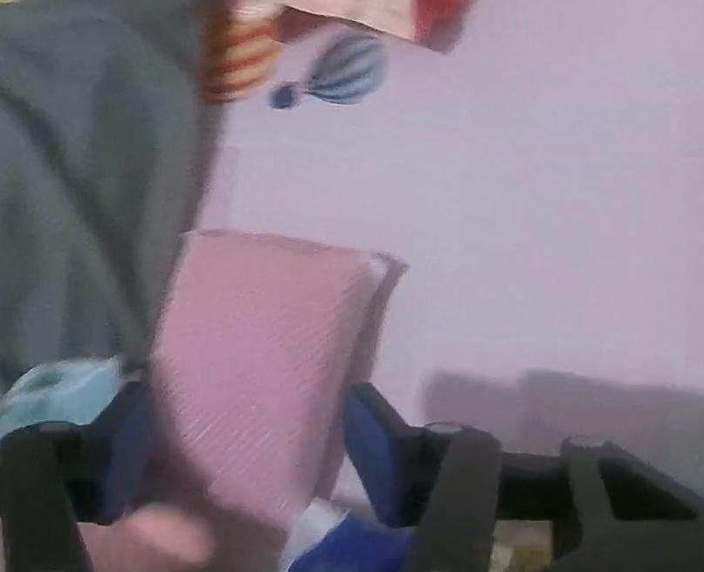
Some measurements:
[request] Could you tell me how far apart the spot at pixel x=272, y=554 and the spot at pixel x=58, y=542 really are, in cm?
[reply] Approx. 21.6 centimeters.
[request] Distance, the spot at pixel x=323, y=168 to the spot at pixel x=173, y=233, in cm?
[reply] Approx. 8.3 centimeters.
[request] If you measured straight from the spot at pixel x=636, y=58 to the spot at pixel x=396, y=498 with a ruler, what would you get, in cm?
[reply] Approx. 20.9 centimeters.
